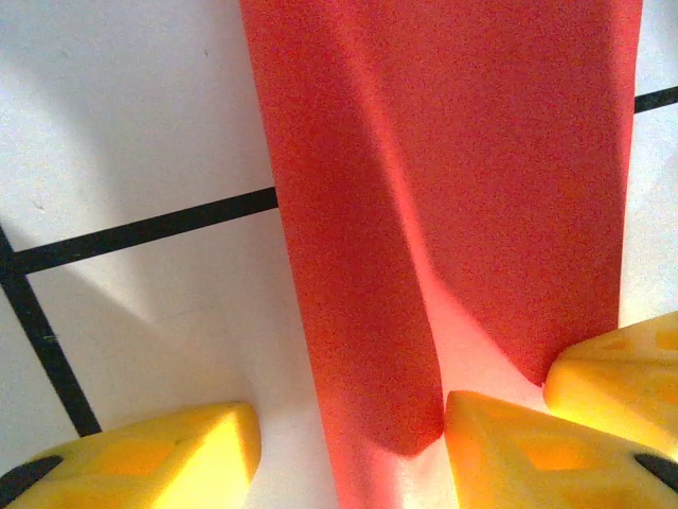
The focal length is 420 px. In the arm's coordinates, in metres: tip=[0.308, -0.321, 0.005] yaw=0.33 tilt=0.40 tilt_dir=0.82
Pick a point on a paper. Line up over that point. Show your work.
Paper: at (445, 191)
Spot straight below the gripper: (342, 408)
Error right in the image ≈ 0.023 m
Error up in the image ≈ 0.048 m
Image right, in the arm's axes = (cos(yaw), sin(yaw)) = (cos(0.33), sin(0.33)) = (0.946, 0.324)
Image up, in the arm's axes = (-sin(yaw), cos(yaw)) = (-0.324, 0.946)
Move = error right · image right + error up · image up = 0.023 · (0.946, 0.324) + 0.048 · (-0.324, 0.946) = (0.006, 0.053) m
Goal = tip + move = (0.308, -0.321) + (0.006, 0.053) = (0.314, -0.268) m
Distance to move = √(0.006² + 0.053²) = 0.053 m
Lined up already (within 0.02 m)? 0.053 ≥ 0.02, so no
